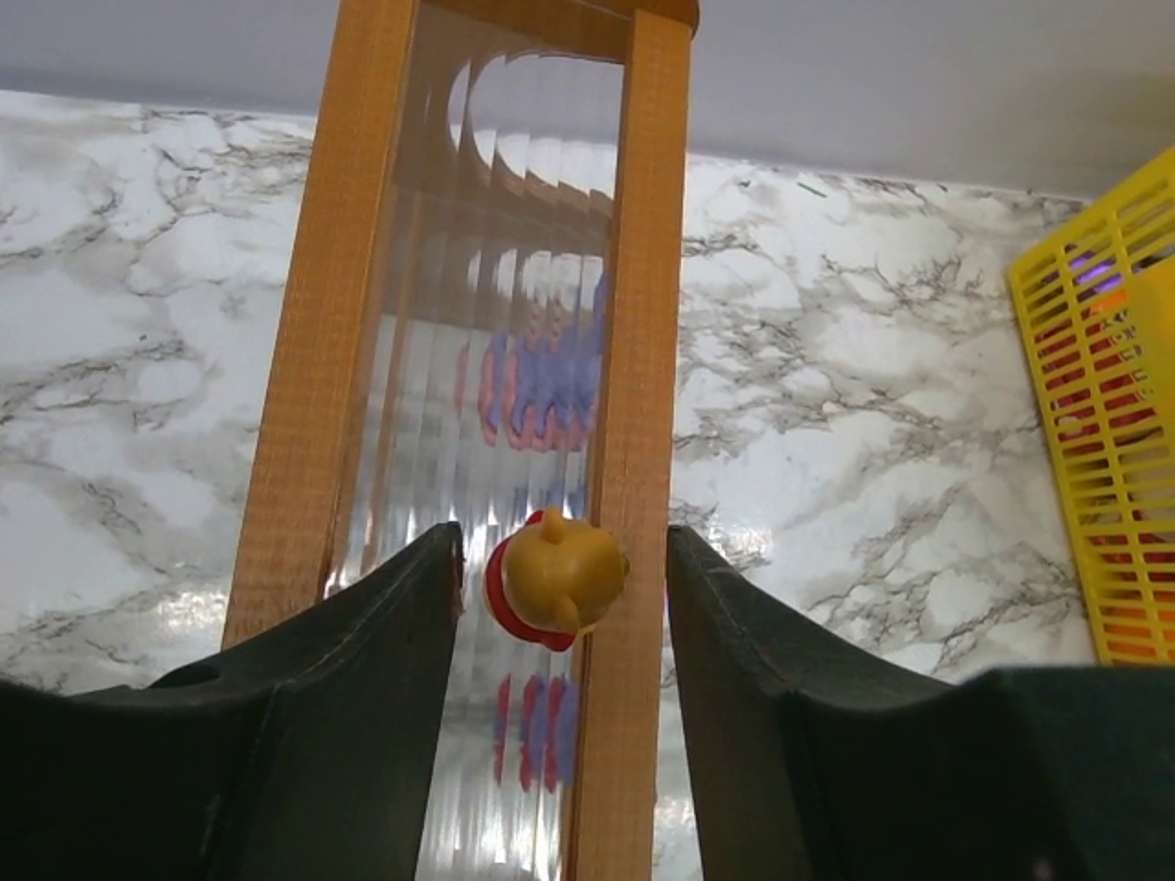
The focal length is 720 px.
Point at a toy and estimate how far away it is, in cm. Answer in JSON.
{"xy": [557, 573], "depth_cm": 13.9}
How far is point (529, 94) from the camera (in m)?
0.215
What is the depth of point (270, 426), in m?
0.170
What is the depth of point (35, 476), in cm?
40.2
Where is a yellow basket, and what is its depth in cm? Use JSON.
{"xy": [1095, 285], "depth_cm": 57.0}
